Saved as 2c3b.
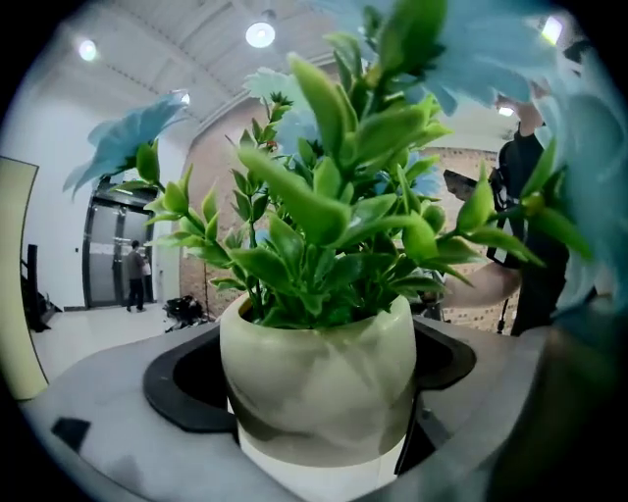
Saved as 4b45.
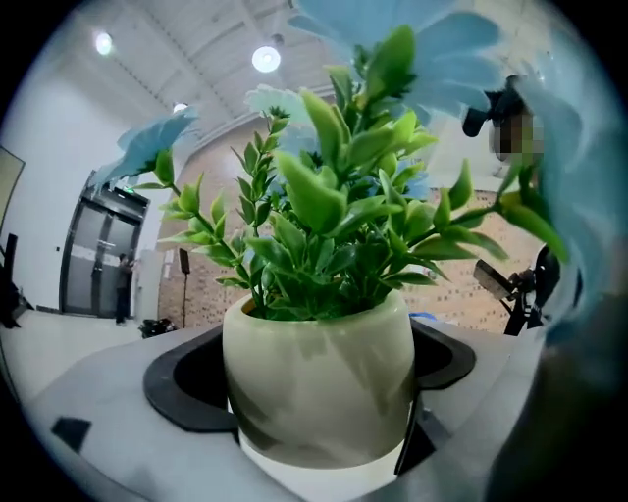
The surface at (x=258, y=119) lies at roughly 9.8 feet from the camera.
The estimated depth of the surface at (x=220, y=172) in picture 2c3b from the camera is 8.5 feet.
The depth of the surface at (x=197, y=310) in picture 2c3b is 7.9 feet.
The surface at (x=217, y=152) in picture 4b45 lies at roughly 9.9 feet from the camera.
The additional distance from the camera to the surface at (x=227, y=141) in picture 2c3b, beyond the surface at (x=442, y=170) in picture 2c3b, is 4.4 feet.
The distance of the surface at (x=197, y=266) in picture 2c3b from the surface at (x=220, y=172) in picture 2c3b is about 6.6 feet.
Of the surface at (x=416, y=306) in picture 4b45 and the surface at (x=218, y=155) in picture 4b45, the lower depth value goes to the surface at (x=416, y=306) in picture 4b45.
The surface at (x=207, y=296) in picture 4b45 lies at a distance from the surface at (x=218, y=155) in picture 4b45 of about 11.1 feet.
